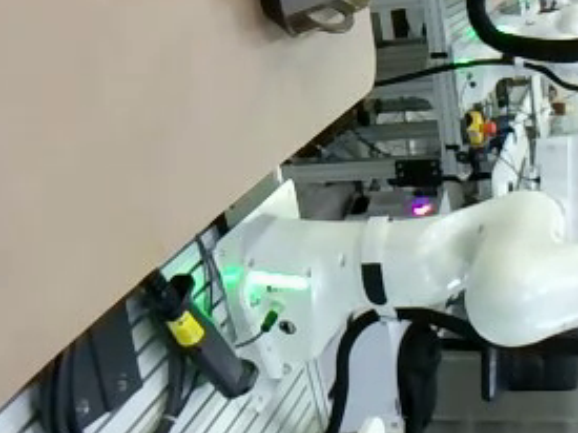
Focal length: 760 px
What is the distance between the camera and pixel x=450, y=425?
3.54 metres
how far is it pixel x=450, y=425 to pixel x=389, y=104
1.86 metres
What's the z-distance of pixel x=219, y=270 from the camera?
0.82 metres
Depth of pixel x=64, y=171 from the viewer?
0.55 metres
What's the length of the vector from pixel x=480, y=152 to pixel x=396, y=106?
0.31 metres
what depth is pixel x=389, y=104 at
2.38 metres
